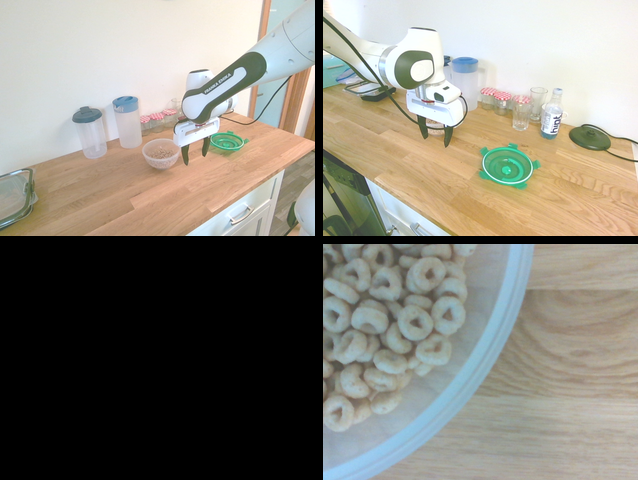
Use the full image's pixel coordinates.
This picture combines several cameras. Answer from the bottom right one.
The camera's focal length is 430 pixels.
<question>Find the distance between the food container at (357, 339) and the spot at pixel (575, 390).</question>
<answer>0.099 m</answer>
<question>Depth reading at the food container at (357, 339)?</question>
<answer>0.154 m</answer>
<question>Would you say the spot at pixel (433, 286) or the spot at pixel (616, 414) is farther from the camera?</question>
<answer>the spot at pixel (616, 414)</answer>
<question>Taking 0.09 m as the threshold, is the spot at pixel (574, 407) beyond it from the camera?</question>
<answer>yep</answer>
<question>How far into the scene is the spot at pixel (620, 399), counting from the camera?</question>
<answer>0.197 m</answer>
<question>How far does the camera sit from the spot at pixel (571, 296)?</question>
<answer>0.201 m</answer>
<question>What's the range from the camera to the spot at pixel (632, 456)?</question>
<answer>0.194 m</answer>
